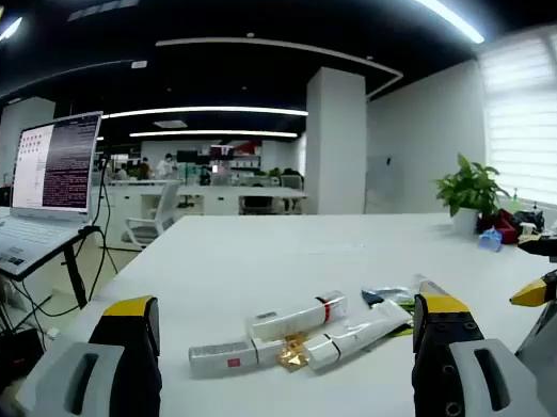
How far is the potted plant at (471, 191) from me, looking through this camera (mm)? roughly 710 millimeters
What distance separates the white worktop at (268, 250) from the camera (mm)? roughly 684 millimeters
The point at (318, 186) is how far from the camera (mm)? roughly 2980 millimeters
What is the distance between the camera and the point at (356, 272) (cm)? roughly 51.6 centimeters
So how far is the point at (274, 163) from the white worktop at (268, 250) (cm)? roughly 440.8 centimeters
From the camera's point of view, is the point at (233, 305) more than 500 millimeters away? no
